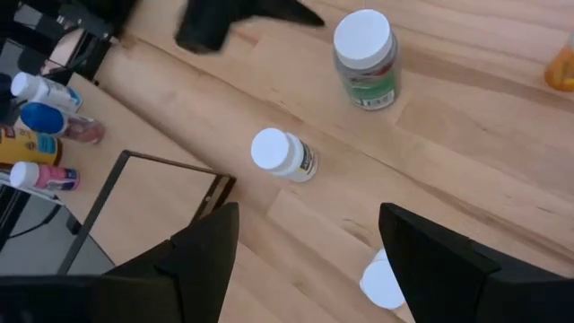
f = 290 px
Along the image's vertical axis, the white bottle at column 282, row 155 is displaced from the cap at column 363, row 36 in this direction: down.
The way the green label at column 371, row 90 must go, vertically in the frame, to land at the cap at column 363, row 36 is up.
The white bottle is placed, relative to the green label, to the left in this shot.
